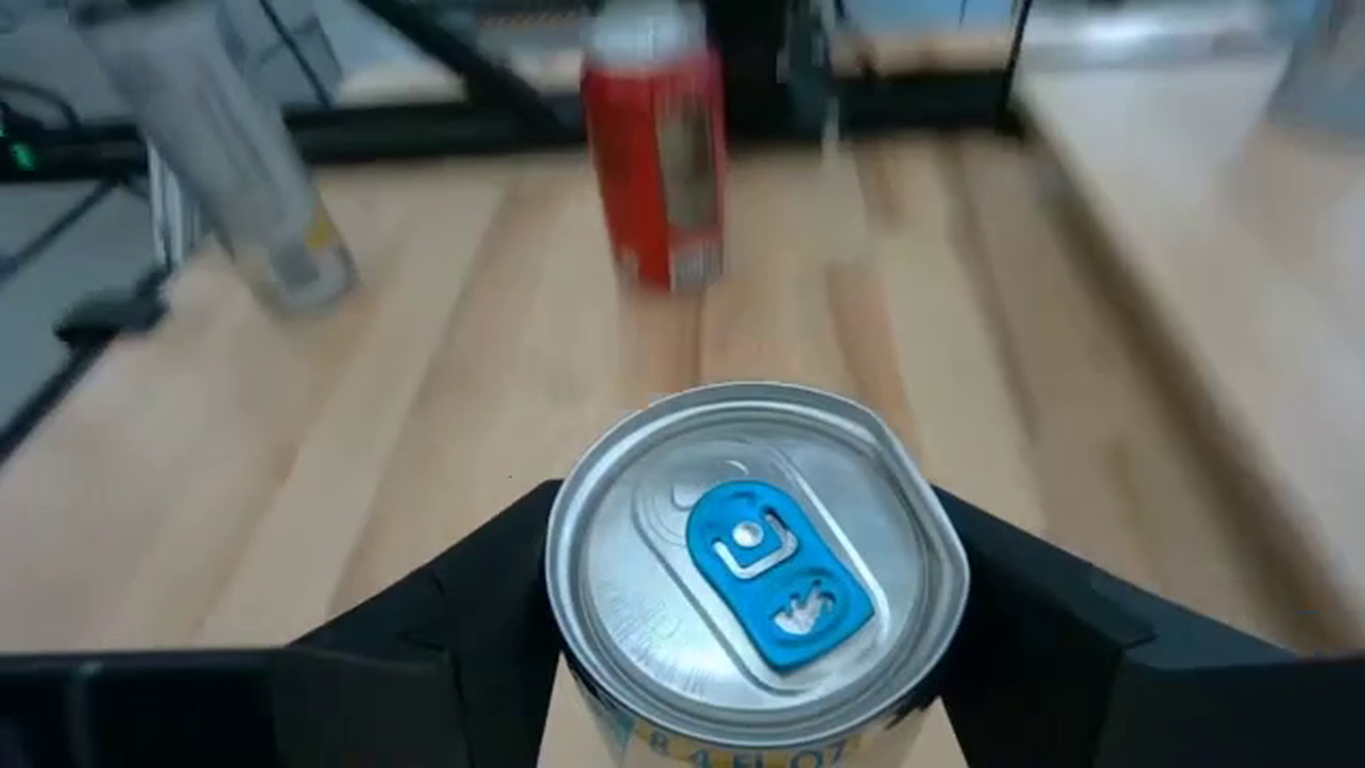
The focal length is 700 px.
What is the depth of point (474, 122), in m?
0.502
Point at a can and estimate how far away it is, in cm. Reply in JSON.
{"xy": [651, 65], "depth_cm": 28.6}
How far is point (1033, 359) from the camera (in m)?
0.319
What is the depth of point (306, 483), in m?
0.307
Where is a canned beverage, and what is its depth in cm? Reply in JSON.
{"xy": [756, 557], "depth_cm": 8.3}
